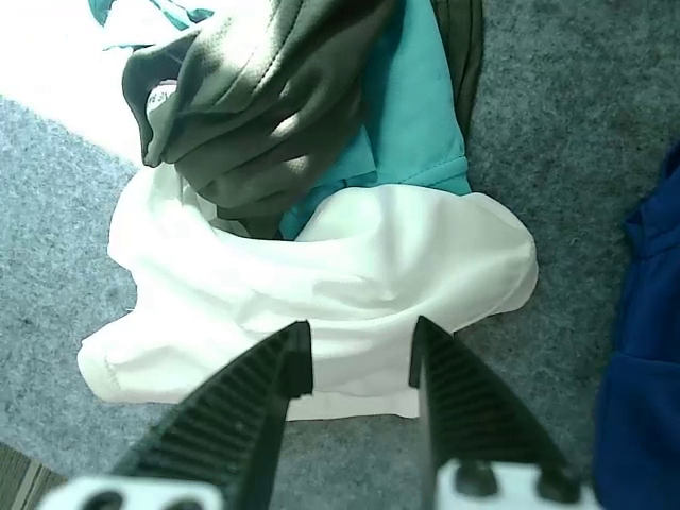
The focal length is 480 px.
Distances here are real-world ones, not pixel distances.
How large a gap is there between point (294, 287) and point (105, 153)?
6.45 inches

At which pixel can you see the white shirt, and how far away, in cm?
(319, 276), 19.1 cm

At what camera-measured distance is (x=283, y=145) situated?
191 millimetres

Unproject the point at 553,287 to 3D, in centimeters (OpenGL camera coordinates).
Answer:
(11.5, -1.7, -25.7)

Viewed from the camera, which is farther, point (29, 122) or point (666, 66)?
point (29, 122)

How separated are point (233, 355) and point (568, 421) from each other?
18.5 centimetres

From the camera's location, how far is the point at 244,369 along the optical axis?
0.360 feet

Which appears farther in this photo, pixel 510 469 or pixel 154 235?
pixel 154 235

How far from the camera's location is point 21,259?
0.948 ft

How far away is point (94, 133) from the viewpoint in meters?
0.279

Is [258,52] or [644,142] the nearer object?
[258,52]

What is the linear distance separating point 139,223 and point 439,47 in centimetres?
16.3

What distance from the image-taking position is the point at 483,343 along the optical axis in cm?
26.2

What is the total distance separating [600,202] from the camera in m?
0.252

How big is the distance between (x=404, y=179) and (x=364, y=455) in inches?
6.20

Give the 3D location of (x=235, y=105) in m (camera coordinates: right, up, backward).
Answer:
(-0.036, 0.053, -0.170)

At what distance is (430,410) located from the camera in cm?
9.5

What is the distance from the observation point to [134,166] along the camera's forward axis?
0.278m
